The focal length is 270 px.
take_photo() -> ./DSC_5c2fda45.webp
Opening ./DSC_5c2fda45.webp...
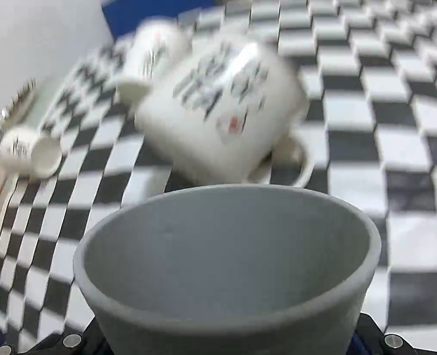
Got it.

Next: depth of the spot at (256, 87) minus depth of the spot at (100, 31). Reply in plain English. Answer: Approximately -79.4 cm.
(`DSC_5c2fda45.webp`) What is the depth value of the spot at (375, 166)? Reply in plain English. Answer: Looks like 16.3 cm.
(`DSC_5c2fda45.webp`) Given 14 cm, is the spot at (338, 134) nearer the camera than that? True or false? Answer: false
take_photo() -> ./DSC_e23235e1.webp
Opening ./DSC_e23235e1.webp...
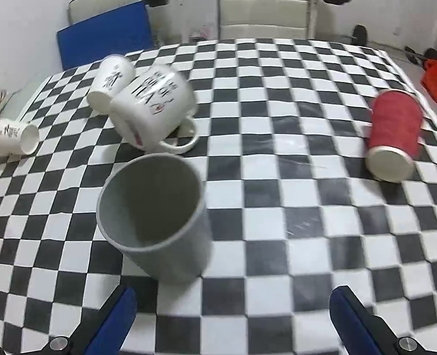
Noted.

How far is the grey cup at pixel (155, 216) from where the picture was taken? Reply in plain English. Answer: That's 24.0 cm.
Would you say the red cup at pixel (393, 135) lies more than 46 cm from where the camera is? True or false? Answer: false
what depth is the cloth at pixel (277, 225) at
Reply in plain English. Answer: That's 28.0 cm.
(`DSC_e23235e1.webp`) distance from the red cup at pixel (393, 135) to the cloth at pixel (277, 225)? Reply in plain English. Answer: Around 18.5 cm, point to point.
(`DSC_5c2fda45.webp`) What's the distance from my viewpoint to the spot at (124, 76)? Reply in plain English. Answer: It's about 24.0 cm away.
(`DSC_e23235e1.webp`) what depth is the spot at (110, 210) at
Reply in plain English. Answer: Maybe 20.2 cm.
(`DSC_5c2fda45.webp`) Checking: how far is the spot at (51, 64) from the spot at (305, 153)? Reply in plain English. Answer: About 89.6 cm, straight-line.
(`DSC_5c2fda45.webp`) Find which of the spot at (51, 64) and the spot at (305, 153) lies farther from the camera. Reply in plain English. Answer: The spot at (51, 64).
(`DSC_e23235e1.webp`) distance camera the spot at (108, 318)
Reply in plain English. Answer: I'd estimate 8.7 cm.
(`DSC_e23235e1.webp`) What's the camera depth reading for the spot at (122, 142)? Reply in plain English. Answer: About 37.9 cm.
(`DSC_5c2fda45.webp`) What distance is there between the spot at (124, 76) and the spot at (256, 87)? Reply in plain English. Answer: roughly 16.8 cm
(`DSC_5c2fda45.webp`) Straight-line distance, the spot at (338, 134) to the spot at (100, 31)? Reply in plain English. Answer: The distance is about 111.6 cm.
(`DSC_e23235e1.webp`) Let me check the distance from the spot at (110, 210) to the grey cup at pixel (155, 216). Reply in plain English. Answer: ~4.9 cm
